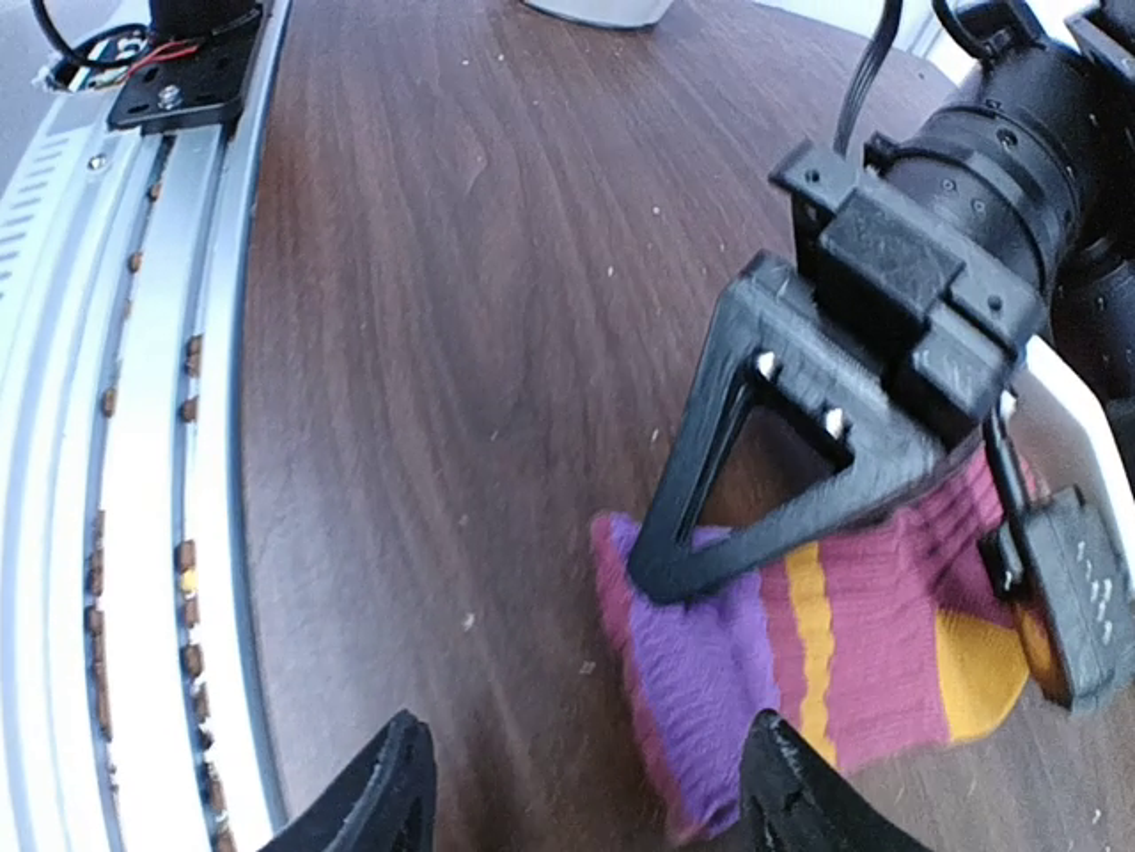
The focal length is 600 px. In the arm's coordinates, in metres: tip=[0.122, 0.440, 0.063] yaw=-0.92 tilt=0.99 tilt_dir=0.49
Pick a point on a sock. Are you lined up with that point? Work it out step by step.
Sock: pixel (876, 638)
Where the gripper would land, going straight down: (535, 749)
Error right in the image ≈ 0.107 m
Error up in the image ≈ 0.027 m
Image right, in the arm's axes = (cos(yaw), sin(yaw)) = (cos(-0.92), sin(-0.92)) = (0.606, -0.796)
Image up, in the arm's axes = (-sin(yaw), cos(yaw)) = (0.796, 0.606)
Move = error right * image right + error up * image up = 0.107 * (0.606, -0.796) + 0.027 * (0.796, 0.606) = (0.086, -0.069) m
New position = tip + move = (0.122, 0.440) + (0.086, -0.069) = (0.208, 0.371) m
Length of the move = sqrt(0.086^2 + (-0.069)^2) = 0.110 m
Lined up (within 0.02 m)? 0.110 >= 0.02, so no
